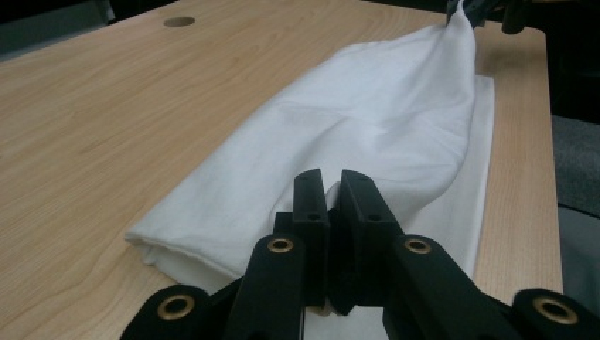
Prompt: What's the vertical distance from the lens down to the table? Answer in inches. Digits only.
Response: 6.6

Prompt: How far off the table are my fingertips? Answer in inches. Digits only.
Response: 3.3

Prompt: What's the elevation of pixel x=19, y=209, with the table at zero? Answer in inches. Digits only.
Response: 0.0

